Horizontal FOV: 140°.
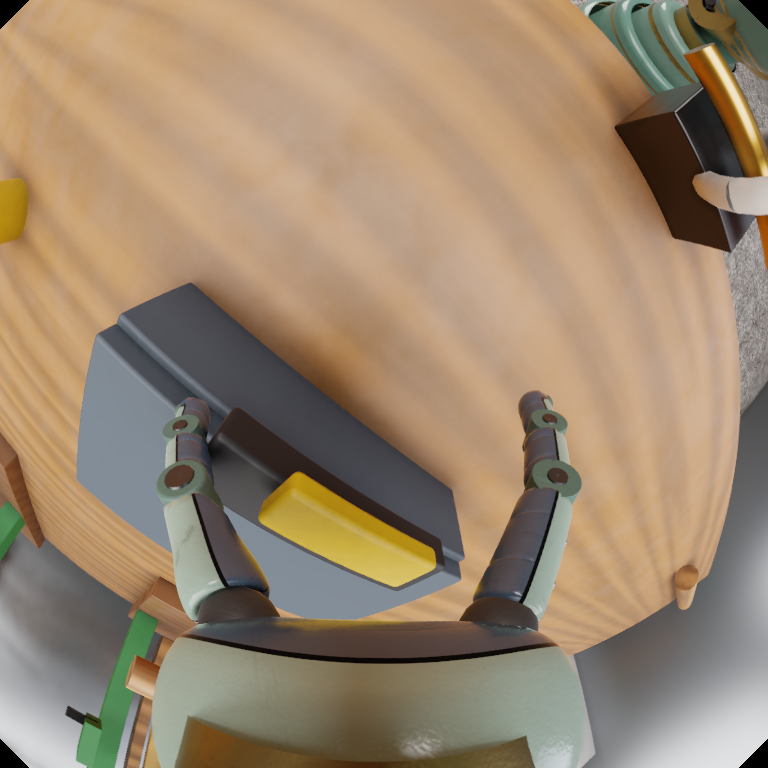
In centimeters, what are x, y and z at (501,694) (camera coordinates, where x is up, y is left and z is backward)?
(-2.9, -1.1, -1.8)

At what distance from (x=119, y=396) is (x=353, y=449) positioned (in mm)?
117

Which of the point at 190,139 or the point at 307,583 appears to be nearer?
the point at 190,139

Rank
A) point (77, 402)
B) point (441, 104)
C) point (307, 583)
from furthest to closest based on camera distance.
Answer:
1. point (77, 402)
2. point (307, 583)
3. point (441, 104)

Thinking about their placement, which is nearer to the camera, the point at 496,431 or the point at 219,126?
the point at 219,126

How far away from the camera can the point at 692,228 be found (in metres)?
0.100

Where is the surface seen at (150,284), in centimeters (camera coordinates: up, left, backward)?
(6.0, 14.0, -14.6)

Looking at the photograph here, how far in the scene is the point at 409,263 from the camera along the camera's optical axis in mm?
145

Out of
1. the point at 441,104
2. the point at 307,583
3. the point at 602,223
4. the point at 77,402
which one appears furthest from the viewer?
the point at 77,402

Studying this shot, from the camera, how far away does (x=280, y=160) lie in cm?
11.9

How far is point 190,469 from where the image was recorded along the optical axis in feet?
0.186

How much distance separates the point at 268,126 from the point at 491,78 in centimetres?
11.1

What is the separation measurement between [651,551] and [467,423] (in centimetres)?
45.2

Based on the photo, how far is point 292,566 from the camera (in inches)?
5.82

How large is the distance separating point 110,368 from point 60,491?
1.472 ft

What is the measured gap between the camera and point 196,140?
0.356 feet

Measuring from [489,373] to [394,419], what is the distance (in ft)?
0.204

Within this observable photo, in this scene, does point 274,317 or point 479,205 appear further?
point 274,317

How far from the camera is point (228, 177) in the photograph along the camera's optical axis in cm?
12.1

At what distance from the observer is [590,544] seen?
0.274 meters

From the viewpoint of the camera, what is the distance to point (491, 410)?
185 mm

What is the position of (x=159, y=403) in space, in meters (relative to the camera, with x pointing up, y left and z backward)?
(-0.007, 0.085, -0.098)

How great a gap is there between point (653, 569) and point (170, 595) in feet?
2.773
